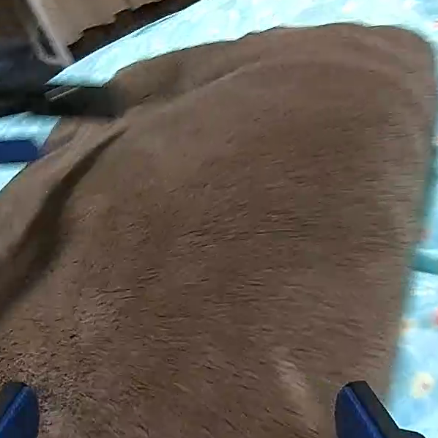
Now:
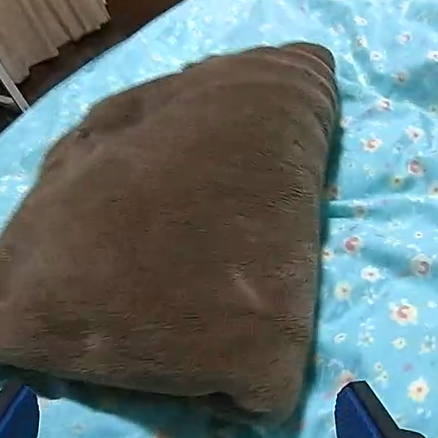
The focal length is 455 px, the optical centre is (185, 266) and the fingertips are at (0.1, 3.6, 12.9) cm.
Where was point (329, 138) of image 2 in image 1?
[425, 157]
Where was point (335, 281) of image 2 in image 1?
[413, 369]
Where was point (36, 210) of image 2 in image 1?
[23, 197]
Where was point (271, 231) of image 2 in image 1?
[338, 275]
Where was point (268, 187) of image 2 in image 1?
[343, 214]
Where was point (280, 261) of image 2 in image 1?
[344, 324]
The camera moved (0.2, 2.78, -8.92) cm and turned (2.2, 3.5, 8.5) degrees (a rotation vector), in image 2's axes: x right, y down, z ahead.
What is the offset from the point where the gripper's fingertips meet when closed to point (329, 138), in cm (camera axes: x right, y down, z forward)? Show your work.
Same point in image 1: (425, 157)
Lens distortion: too large to triangulate
Estimated depth ≈ 31.3 cm
Right of the camera ≈ 10.6 cm
Down from the camera ≈ -9.5 cm
From the fingertips = (right, down, depth) − fingertips = (10.6, -9.5, 31.3) − (0.1, 3.6, 12.9) = (10.5, -13.1, 18.4) cm
Between the fingers? no
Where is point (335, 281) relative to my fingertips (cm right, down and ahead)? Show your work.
Same point in image 1: (413, 369)
Lens distortion: large, but it mostly cancels out here
Without the rotation = (413, 369) rotated by (-2.2, -3.5, -8.5) degrees = (394, 352)
Shift in y = 352 − 281 = 71 px
Pixels from centre = 352 − 266 = 86 px
Depth = (focal length × move down − pixels from centre × move ahead) / shift = (455 × 2.78 − 86 × (-8.92)) / 71 = (1264.9 − (-767.12)) / 71 = 2032.02 / 71 = 28.6 cm
Right of the camera ≈ 9.8 cm
Down from the camera ≈ 1.0 cm
From the fingertips = (right, down, depth) − fingertips = (9.8, 1.0, 28.6) − (0.1, 3.6, 12.9) = (9.7, -2.6, 15.7) cm
Between the fingers? no
